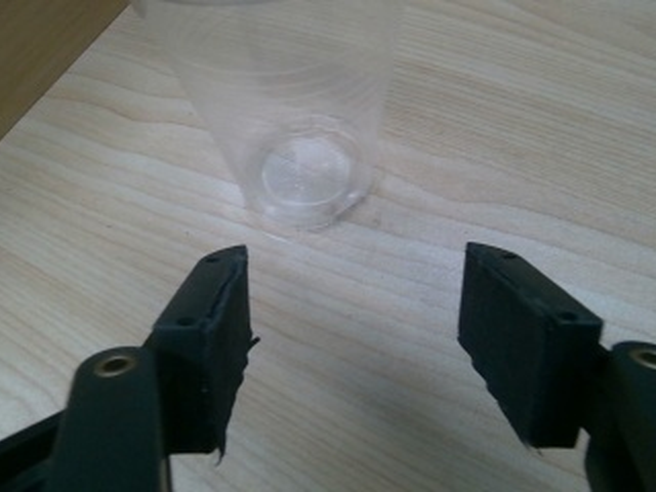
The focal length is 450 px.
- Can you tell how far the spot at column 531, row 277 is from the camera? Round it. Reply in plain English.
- I'd estimate 8 cm.
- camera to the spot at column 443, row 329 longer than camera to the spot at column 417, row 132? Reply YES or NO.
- NO
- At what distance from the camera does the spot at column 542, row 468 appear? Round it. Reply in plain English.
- It's roughly 12 cm from the lens.
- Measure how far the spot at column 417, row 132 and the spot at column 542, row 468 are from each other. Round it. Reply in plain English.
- 12 cm or so.
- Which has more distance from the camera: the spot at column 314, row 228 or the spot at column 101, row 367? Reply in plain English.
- The more distant is the spot at column 314, row 228.
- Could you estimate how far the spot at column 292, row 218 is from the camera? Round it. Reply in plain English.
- 16 cm from the camera.
